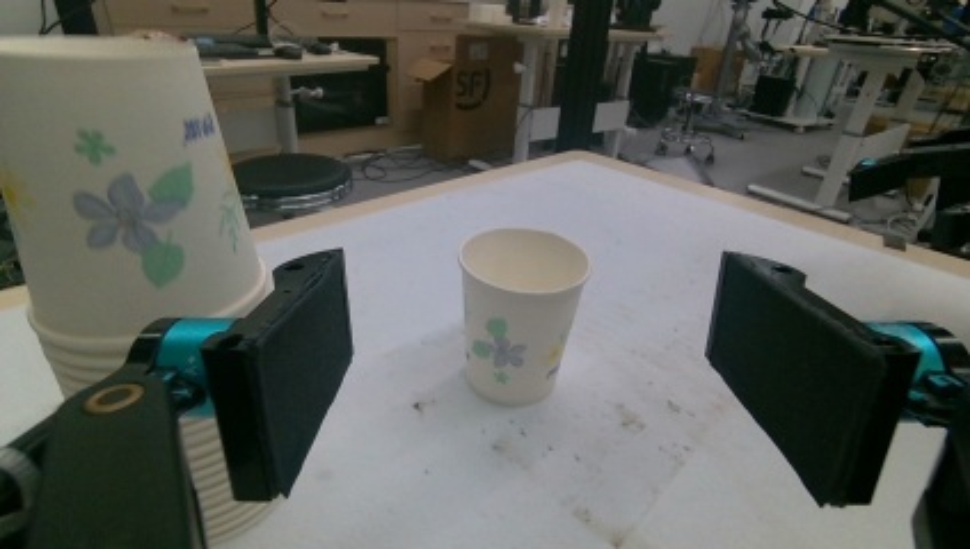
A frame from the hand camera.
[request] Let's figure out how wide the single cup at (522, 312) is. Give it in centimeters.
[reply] 5
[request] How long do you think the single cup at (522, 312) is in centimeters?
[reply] 10
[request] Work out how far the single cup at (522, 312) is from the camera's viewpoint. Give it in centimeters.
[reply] 24
